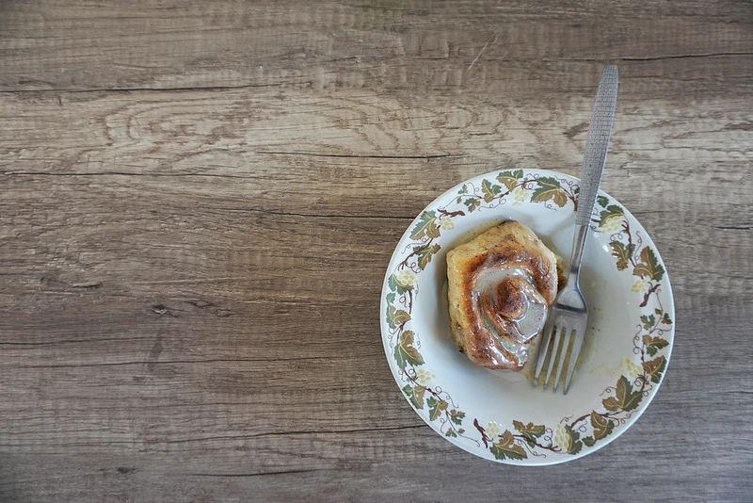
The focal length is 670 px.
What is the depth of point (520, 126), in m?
0.459
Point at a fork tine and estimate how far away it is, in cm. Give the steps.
Location: (563, 354)
Endpoints: (554, 391), (568, 329)
Apparent size = sqrt((568 - 554)^2 + (391 - 329)^2) = 64 px
Physical size: about 4.0 cm
Depth = focal length * physical size / apparent size = 670 * 4.0 / 64 = 41.9 cm
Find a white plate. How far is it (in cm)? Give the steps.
Location: (511, 396)
Endpoints: (390, 268), (661, 379)
Apparent size = sqrt((661 - 390)^2 + (379 - 268)^2) = 293 px
Physical size: about 17.4 cm
Depth = focal length * physical size / apparent size = 670 * 17.4 / 293 = 39.8 cm
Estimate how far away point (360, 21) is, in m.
0.466
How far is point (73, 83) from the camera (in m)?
0.468
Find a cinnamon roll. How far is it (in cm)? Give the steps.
Location: (500, 294)
Endpoints: (490, 367), (511, 220)
Apparent size = sqrt((511 - 490)^2 + (367 - 220)^2) = 148 px
Physical size: about 9.0 cm
Depth = focal length * physical size / apparent size = 670 * 9.0 / 148 = 40.7 cm
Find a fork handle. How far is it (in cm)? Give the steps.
Location: (594, 161)
Endpoints: (569, 282), (613, 65)
Apparent size = sqrt((613 - 569)^2 + (282 - 65)^2) = 221 px
Physical size: about 13.0 cm
Depth = focal length * physical size / apparent size = 670 * 13.0 / 221 = 39.4 cm
